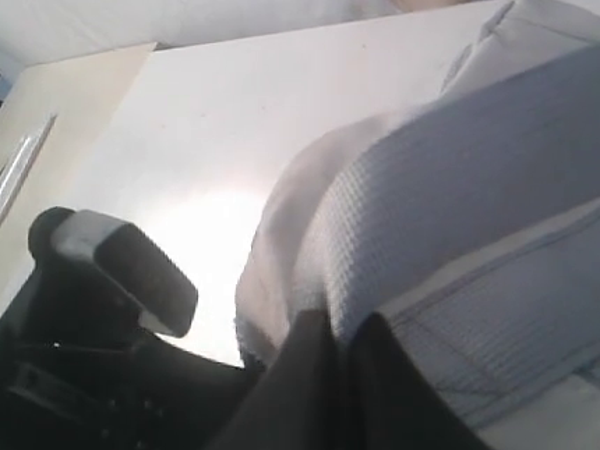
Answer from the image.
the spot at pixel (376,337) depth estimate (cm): 10.5
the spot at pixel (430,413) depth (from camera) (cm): 8.4
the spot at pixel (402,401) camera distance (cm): 8.7
